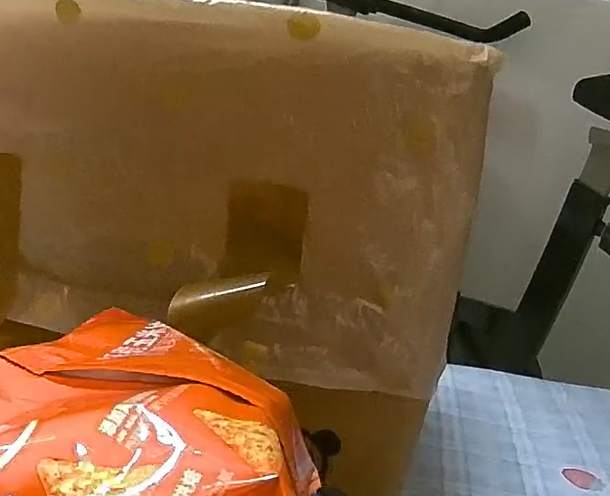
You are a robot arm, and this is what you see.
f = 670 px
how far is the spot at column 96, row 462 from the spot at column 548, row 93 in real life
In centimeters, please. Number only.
123.7

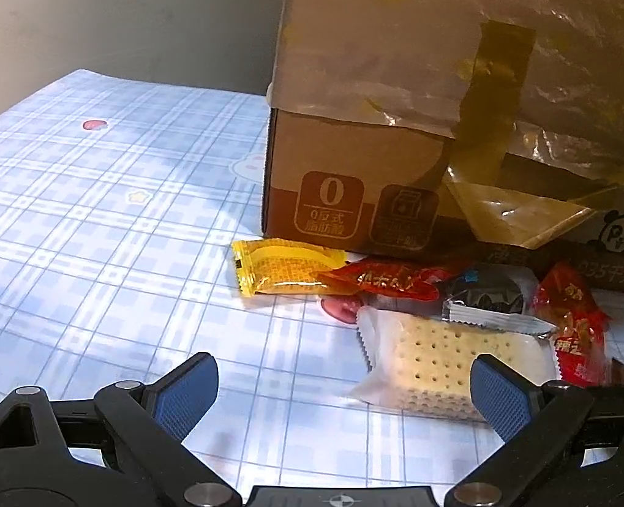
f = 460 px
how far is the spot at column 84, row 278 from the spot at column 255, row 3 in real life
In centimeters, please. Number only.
106.3

